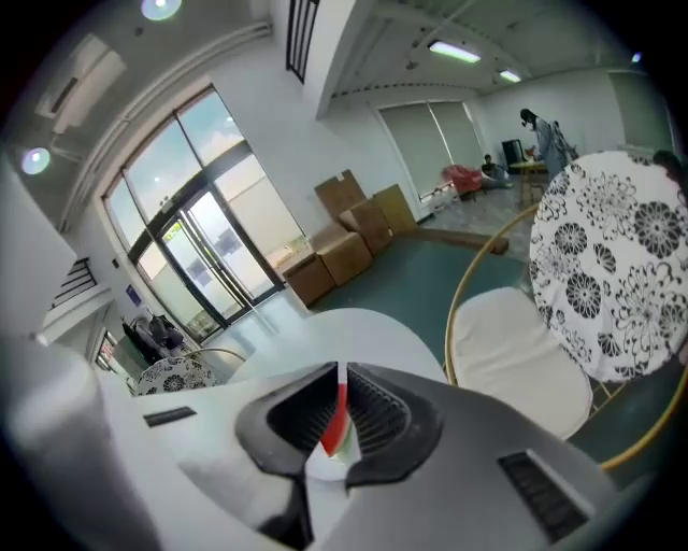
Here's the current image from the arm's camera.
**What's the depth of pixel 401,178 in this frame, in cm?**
approx. 270.6cm

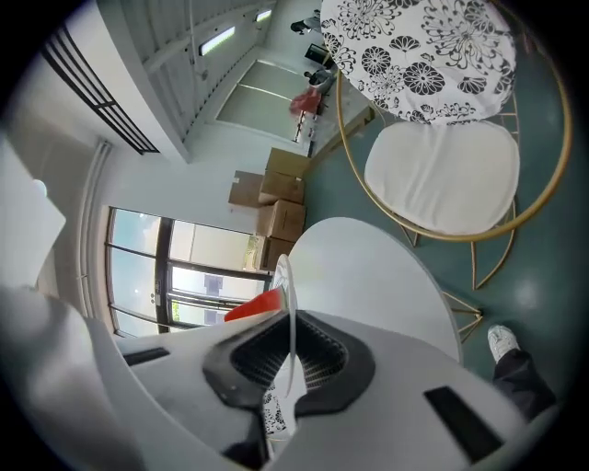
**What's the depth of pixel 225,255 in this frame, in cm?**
approx. 277.3cm

